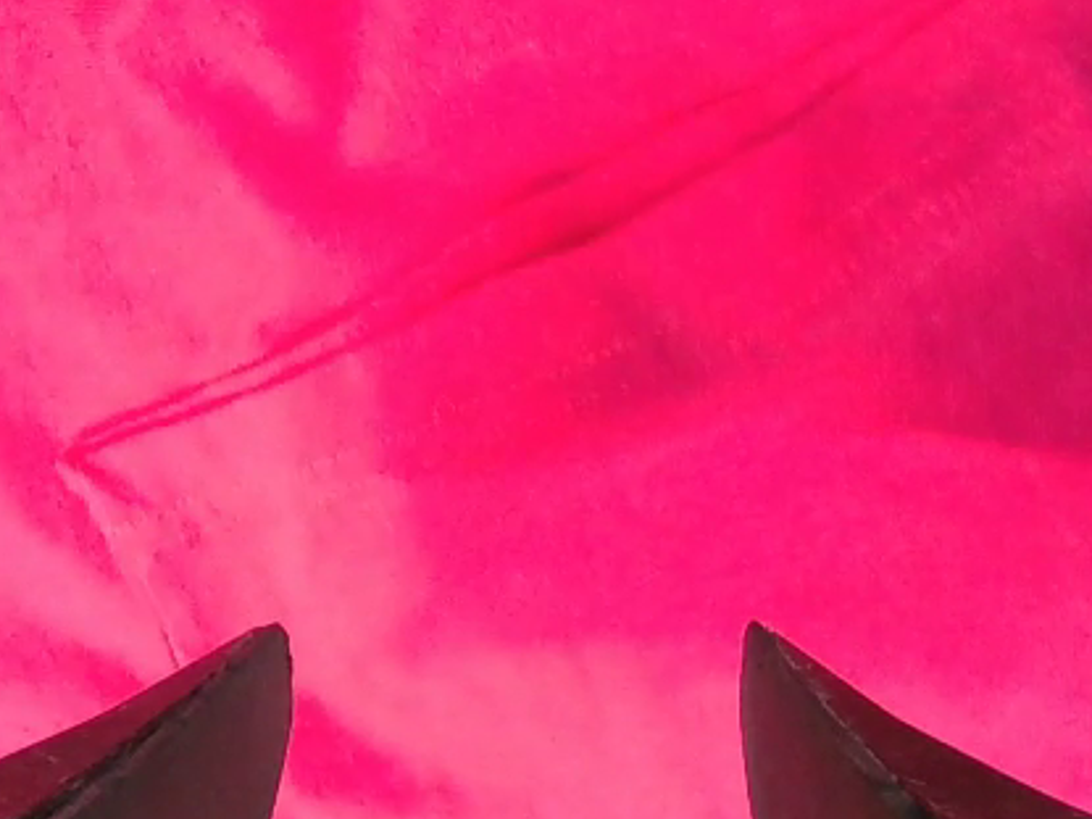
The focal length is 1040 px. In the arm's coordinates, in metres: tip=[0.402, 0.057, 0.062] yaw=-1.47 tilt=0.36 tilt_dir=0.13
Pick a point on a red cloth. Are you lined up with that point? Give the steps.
Red cloth: pixel (530, 296)
Spot straight below the gripper: (523, 506)
Error right in the image ≈ 0.002 m
Error up in the image ≈ 0.039 m
Image right, in the arm's axes = (cos(yaw), sin(yaw)) = (cos(-1.47), sin(-1.47)) = (0.101, -0.995)
Image up, in the arm's axes = (-sin(yaw), cos(yaw)) = (0.995, 0.101)
Move = error right × image right + error up × image up = 0.002 × (0.101, -0.995) + 0.039 × (0.995, 0.101) = (0.039, 0.002) m
New position = tip + move = (0.402, 0.057) + (0.039, 0.002) = (0.441, 0.059) m
Distance to move = √(0.039² + 0.002²) = 0.039 m
Lined up (within 0.02 m)? 0.039 ≥ 0.02, so no
